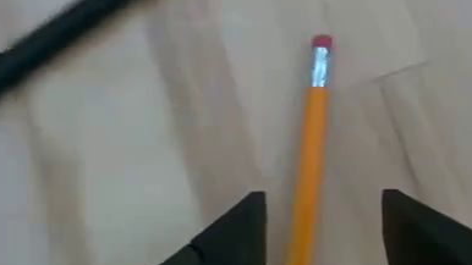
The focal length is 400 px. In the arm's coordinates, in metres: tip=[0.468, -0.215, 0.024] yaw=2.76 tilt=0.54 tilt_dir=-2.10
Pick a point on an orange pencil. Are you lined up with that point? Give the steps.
Orange pencil: at (306, 175)
Spot straight below the gripper: (308, 204)
Offset right in the image ≈ -0.001 m
Offset up in the image ≈ 0.010 m
Image right, in the arm's axes = (cos(yaw), sin(yaw)) = (cos(2.76), sin(2.76)) = (-0.928, 0.372)
Image up, in the arm's axes = (-sin(yaw), cos(yaw)) = (-0.372, -0.928)
Move = offset right × image right + offset up × image up = -0.001 × (-0.928, 0.372) + 0.010 × (-0.372, -0.928) = (-0.003, -0.010) m
Target = tip + move = (0.468, -0.215) + (-0.003, -0.010) = (0.465, -0.225) m
Distance to move = √((-0.003)² + (-0.010)²) = 0.010 m
Lined up (within 0.02 m)? 0.010 < 0.02, so yes
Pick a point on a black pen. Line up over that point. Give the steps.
Black pen: at (61, 27)
Spot straight below the gripper: (308, 204)
Offset right in the image ≈ -0.084 m
Offset up in the image ≈ 0.060 m
Image right, in the arm's axes = (cos(yaw), sin(yaw)) = (cos(2.76), sin(2.76)) = (-0.928, 0.372)
Image up, in the arm's axes = (-sin(yaw), cos(yaw)) = (-0.372, -0.928)
Move = offset right × image right + offset up × image up = -0.084 × (-0.928, 0.372) + 0.060 × (-0.372, -0.928) = (0.056, -0.087) m
Target = tip + move = (0.468, -0.215) + (0.056, -0.087) = (0.524, -0.302) m
Distance to move = √(0.056² + (-0.087)²) = 0.103 m
Lined up already (within 0.02 m)? 0.103 ≥ 0.02, so no
